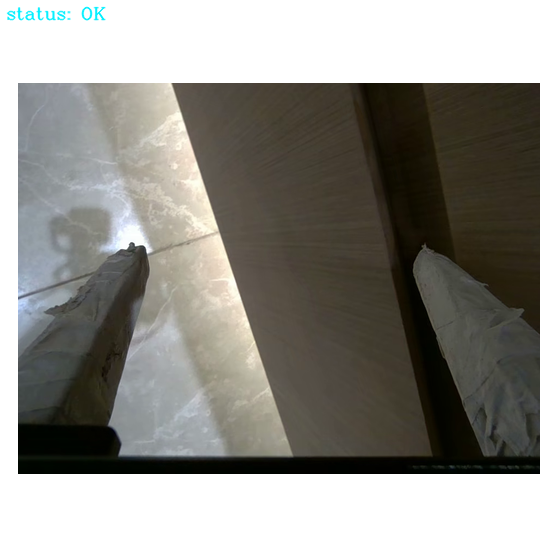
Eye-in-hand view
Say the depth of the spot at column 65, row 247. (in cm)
The distance between the camera and the spot at column 65, row 247 comes out to 50.9 centimetres.

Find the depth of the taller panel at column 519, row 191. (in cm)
The taller panel at column 519, row 191 sits 10.1 centimetres from the camera.

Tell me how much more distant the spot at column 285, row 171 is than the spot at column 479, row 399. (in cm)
Taking the spot at column 479, row 399 as the reference, the spot at column 285, row 171 is farther away by 11.9 centimetres.

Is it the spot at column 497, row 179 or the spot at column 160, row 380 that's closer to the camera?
Depth-wise, of the spot at column 497, row 179 and the spot at column 160, row 380, the nearer is the spot at column 497, row 179.

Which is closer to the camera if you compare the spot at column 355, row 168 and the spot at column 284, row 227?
For the spot at column 355, row 168 versus the spot at column 284, row 227, closer to the camera is the spot at column 355, row 168.

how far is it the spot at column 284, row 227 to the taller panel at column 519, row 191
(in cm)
The distance separating the spot at column 284, row 227 and the taller panel at column 519, row 191 is roughly 14.8 centimetres.

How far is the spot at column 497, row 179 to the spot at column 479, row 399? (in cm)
Measured point to point, the spot at column 497, row 179 and the spot at column 479, row 399 are 6.2 centimetres apart.

